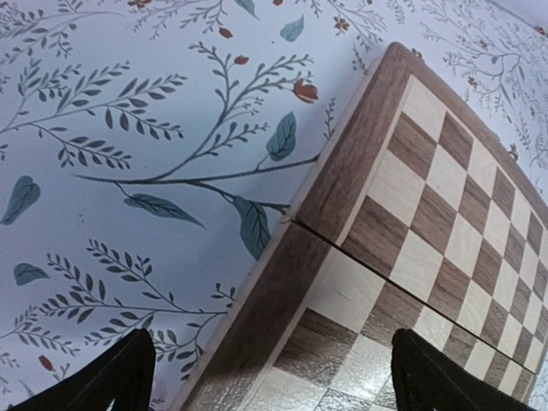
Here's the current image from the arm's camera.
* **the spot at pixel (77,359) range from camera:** 111 millimetres
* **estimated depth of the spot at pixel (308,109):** 164 millimetres
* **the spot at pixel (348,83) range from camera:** 174 millimetres
